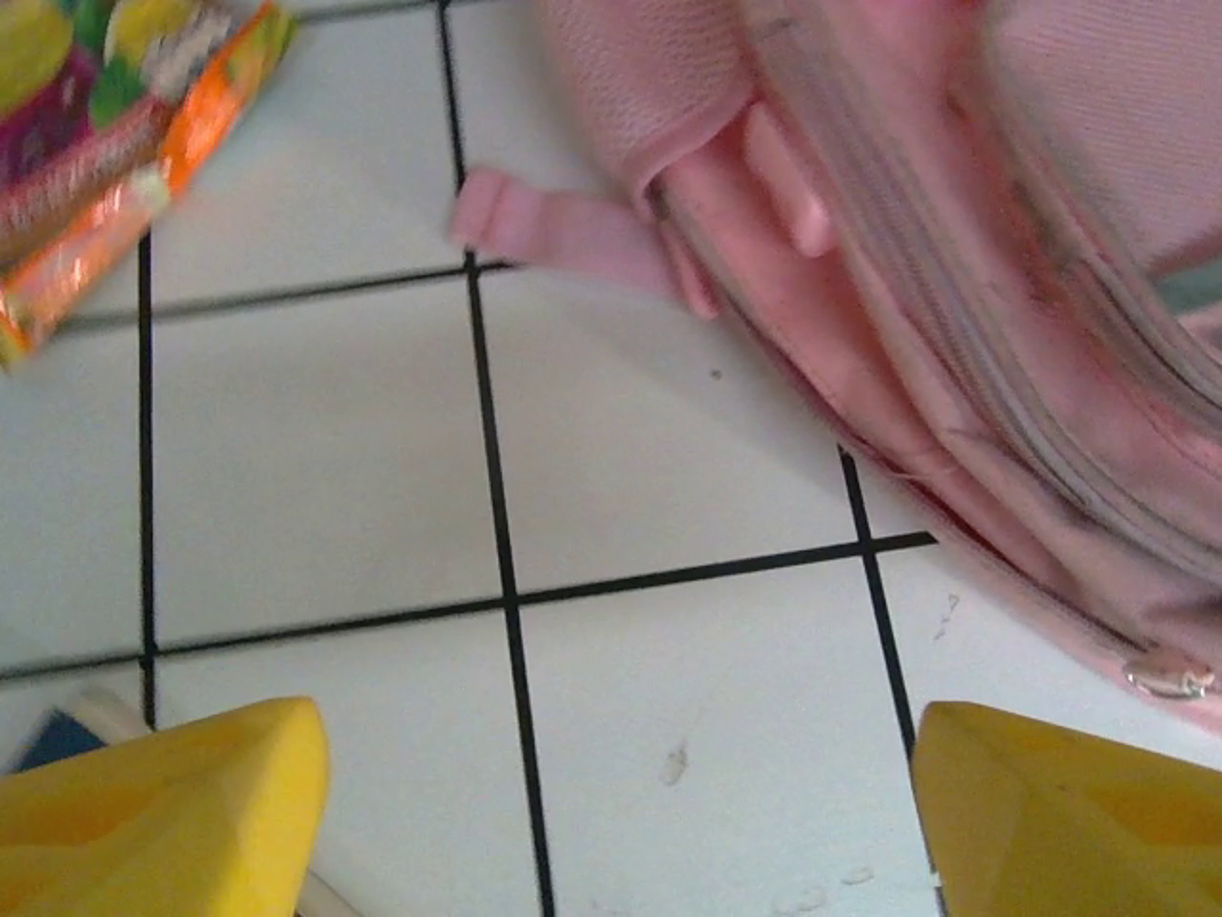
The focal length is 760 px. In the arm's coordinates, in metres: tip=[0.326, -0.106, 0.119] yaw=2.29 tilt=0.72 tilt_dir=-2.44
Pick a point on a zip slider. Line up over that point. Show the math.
Zip slider: at (1165, 673)
Going straight down, the gripper lands at: (607, 697)
Error right in the image ≈ 0.117 m
Error up in the image ≈ 0.006 m
Image right, in the arm's axes = (cos(yaw), sin(yaw)) = (cos(2.29), sin(2.29)) = (-0.659, 0.752)
Image up, in the arm's axes = (-sin(yaw), cos(yaw)) = (-0.752, -0.659)
Move = error right × image right + error up × image up = 0.117 × (-0.659, 0.752) + 0.006 × (-0.752, -0.659) = (-0.082, 0.084) m
Target = tip + move = (0.326, -0.106) + (-0.082, 0.084) = (0.244, -0.022) m
Length of the move = √((-0.082)² + 0.084²) = 0.117 m
Lined up already (within 0.02 m)? 0.117 ≥ 0.02, so no
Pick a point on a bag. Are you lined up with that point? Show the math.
Bag: at (948, 201)
Going straight down, the gripper lands at: (607, 697)
Error right in the image ≈ 0.076 m
Error up in the image ≈ 0.109 m
Image right, in the arm's axes = (cos(yaw), sin(yaw)) = (cos(2.29), sin(2.29)) = (-0.659, 0.752)
Image up, in the arm's axes = (-sin(yaw), cos(yaw)) = (-0.752, -0.659)
Move = error right × image right + error up × image up = 0.076 × (-0.659, 0.752) + 0.109 × (-0.752, -0.659) = (-0.132, -0.015) m
Target = tip + move = (0.326, -0.106) + (-0.132, -0.015) = (0.194, -0.121) m
Length of the move = √((-0.132)² + (-0.015)²) = 0.133 m
Lined up (within 0.02 m)? 0.133 ≥ 0.02, so no
